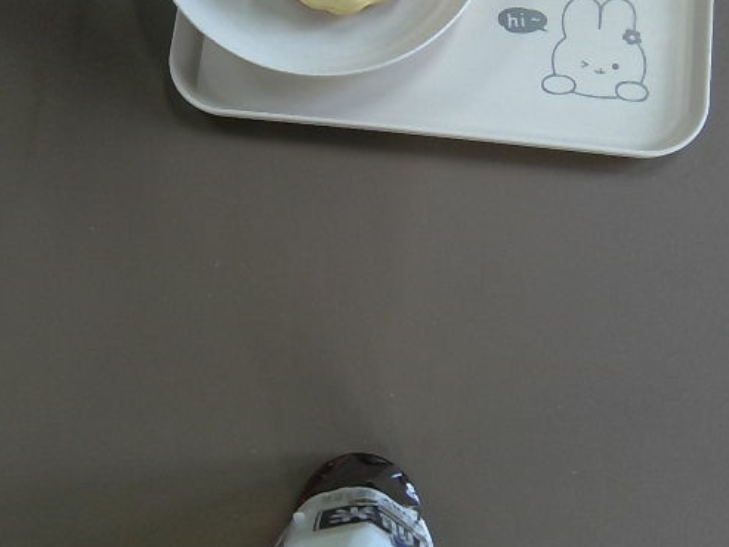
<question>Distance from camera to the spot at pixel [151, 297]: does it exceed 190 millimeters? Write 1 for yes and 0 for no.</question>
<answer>1</answer>
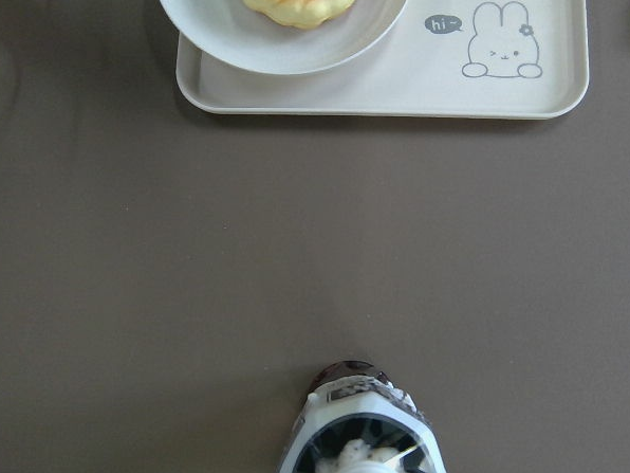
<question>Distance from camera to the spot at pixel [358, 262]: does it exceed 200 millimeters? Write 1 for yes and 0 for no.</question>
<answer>1</answer>
